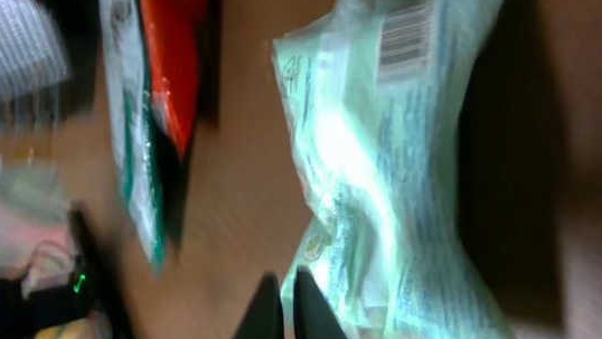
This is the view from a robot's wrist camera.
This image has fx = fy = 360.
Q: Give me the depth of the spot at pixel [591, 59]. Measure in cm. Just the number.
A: 9.7
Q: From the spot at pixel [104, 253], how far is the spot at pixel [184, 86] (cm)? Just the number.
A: 38.4
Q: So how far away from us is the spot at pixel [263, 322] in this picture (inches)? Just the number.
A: 2.7
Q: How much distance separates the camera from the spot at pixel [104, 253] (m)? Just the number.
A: 0.502
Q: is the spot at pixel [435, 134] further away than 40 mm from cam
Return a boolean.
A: True
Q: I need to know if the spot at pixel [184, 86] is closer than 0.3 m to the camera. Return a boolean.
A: True
